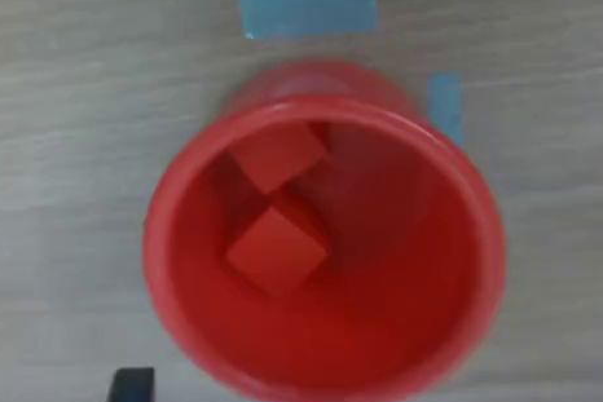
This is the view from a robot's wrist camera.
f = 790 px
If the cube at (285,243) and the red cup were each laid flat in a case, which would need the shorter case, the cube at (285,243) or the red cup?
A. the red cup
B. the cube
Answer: B. the cube
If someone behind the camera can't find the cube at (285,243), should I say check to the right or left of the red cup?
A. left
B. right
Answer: A. left
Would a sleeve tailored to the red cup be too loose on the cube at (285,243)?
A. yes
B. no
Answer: A. yes
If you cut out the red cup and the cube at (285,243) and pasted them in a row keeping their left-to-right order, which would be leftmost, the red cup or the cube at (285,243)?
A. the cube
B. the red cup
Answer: A. the cube
